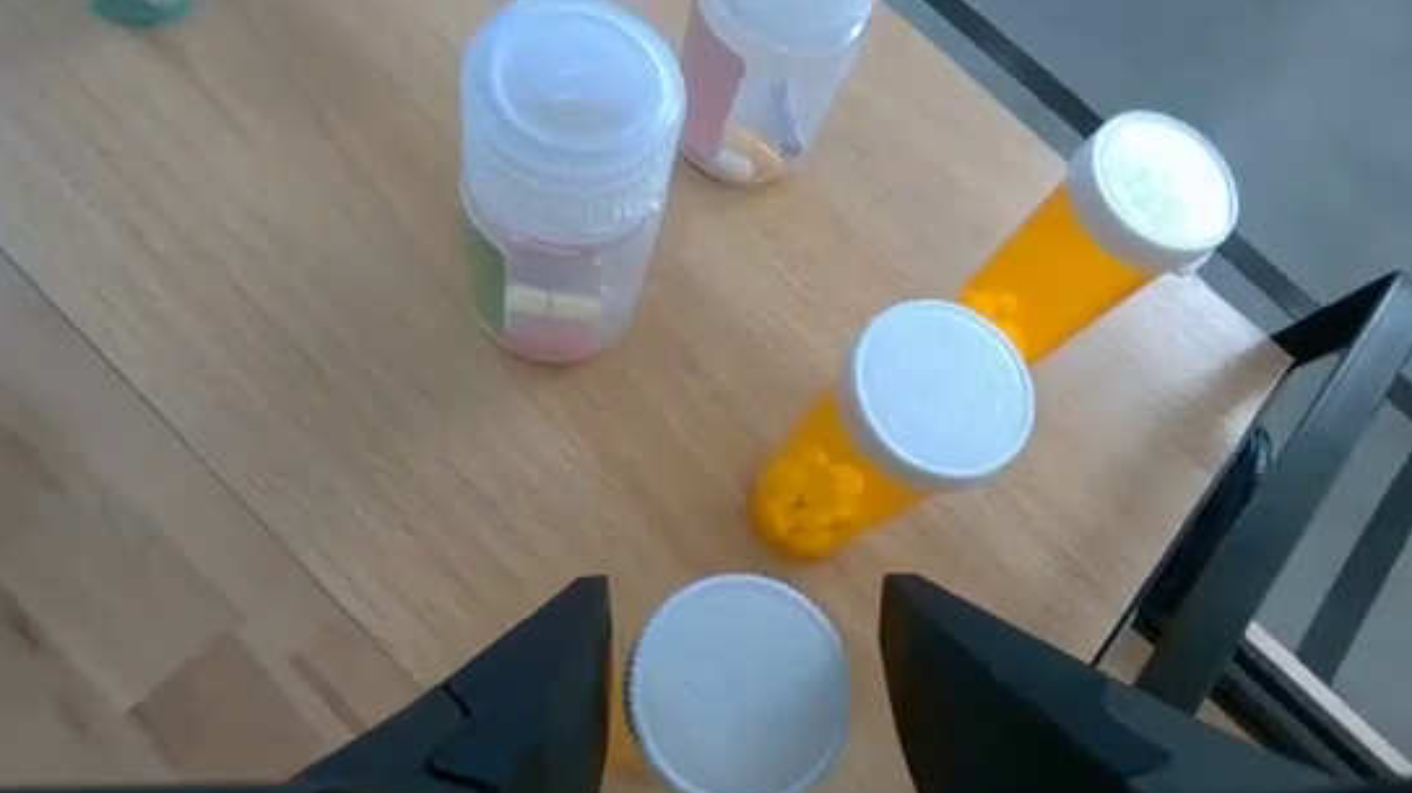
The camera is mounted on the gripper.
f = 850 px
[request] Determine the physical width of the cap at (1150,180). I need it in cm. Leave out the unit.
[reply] 2.7
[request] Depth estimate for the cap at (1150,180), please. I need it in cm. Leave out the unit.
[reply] 13.4
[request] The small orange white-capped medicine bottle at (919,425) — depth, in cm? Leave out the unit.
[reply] 11.1
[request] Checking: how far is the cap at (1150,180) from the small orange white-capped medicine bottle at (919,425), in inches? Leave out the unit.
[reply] 2.5
